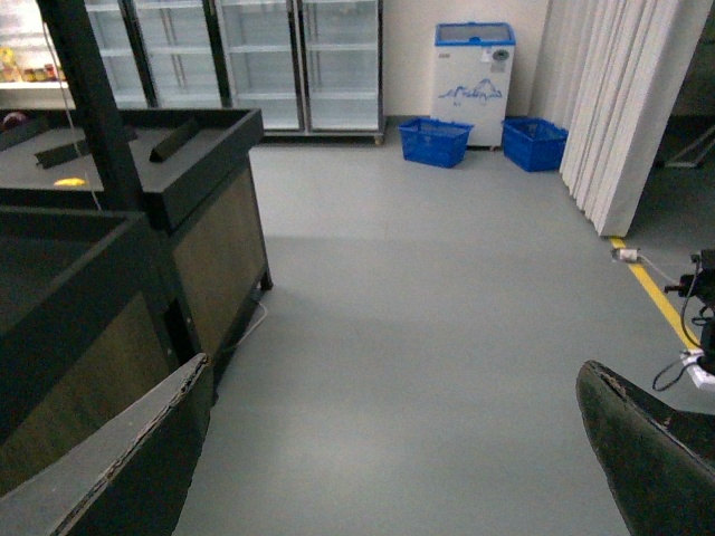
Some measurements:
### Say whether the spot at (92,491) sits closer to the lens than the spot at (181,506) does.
yes

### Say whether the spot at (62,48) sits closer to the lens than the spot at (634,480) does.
no

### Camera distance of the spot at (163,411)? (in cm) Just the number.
7.8

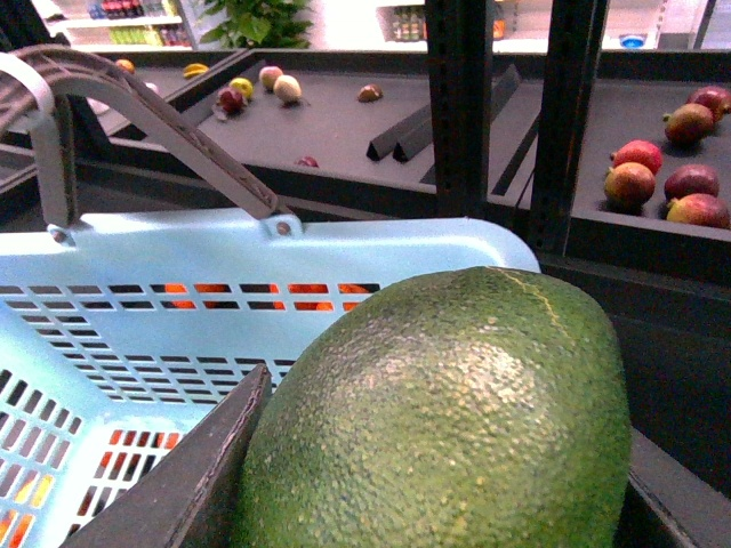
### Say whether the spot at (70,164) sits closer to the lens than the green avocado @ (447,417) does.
no

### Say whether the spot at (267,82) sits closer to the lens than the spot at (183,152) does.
no

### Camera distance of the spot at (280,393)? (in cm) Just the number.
7.6

